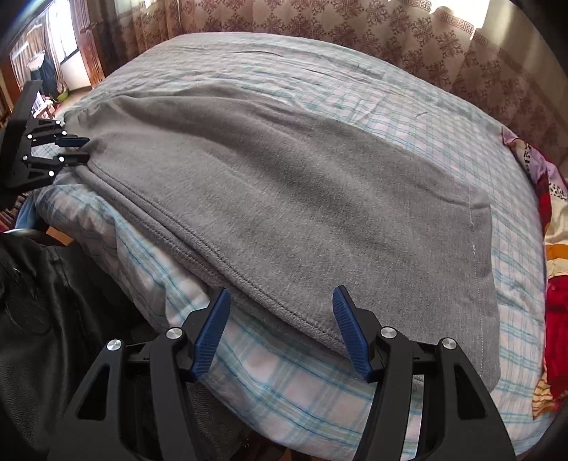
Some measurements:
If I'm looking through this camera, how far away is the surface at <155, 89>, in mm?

Approx. 341 millimetres

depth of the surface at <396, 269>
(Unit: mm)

Approx. 143 millimetres

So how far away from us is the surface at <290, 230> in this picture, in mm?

Approx. 156 millimetres

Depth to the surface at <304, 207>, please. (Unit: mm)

Approx. 169 millimetres

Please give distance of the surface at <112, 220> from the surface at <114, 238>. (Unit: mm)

Approx. 15 millimetres

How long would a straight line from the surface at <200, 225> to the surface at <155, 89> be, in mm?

Approx. 432 millimetres

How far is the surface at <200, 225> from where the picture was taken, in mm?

Approx. 143 millimetres

